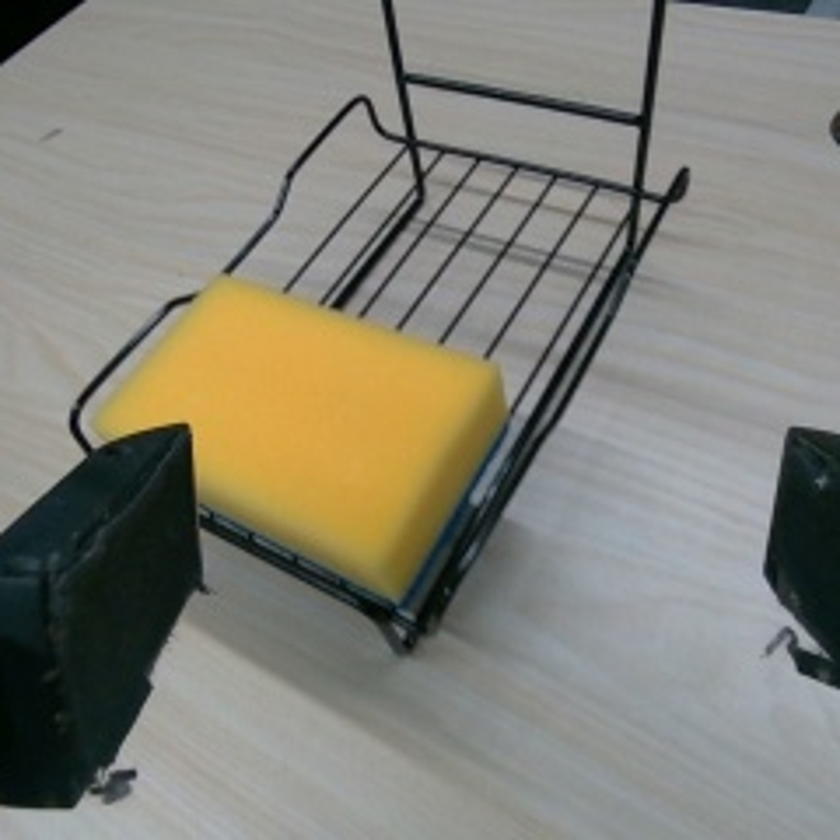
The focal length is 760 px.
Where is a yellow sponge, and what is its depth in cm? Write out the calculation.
Position in the image: (341, 414)
Edges: (246, 526), (351, 321)
Size in the image = √((351 − 246)² + (526 − 321)²) = 230 px
True size ≈ 6.8 cm
Depth = focal length × true size / size in the image = 760 × 6.8 / 230 = 22.5 cm
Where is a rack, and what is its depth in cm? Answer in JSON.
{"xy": [481, 253], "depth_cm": 34.1}
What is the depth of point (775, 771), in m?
0.207
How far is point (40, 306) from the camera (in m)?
0.374
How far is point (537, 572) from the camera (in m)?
0.251
